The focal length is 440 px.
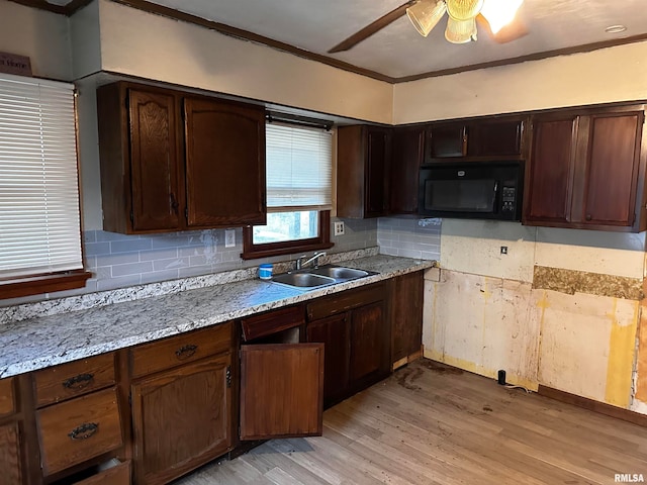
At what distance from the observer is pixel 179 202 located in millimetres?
2479

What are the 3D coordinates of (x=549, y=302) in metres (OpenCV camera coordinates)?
(1.74, 0.46, 3.38)

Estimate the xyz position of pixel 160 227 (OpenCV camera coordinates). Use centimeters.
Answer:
(-90, -8, 242)

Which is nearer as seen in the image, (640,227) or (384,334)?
(640,227)

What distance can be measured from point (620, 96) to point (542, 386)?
217 cm

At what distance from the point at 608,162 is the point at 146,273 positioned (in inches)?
118

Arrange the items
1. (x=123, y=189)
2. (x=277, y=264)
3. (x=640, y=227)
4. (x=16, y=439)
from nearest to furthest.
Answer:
(x=16, y=439)
(x=123, y=189)
(x=640, y=227)
(x=277, y=264)

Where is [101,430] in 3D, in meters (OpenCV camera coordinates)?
(-1.00, 0.85, 1.98)

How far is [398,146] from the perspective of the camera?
3.84 m

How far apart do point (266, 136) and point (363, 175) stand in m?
0.93

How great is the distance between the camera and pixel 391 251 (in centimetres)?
433

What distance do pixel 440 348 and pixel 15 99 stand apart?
11.8 ft

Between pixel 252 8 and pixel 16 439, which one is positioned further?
pixel 252 8

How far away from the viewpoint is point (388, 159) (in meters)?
3.86

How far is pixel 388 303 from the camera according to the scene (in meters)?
3.59

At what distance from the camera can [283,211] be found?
3.44m

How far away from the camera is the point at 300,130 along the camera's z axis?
352cm

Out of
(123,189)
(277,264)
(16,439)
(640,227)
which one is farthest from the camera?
(277,264)

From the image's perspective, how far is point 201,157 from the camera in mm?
2541

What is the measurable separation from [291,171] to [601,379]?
276 cm

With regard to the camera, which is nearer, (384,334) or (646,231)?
(646,231)

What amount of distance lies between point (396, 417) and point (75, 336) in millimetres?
2133

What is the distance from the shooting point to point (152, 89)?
2.31 metres
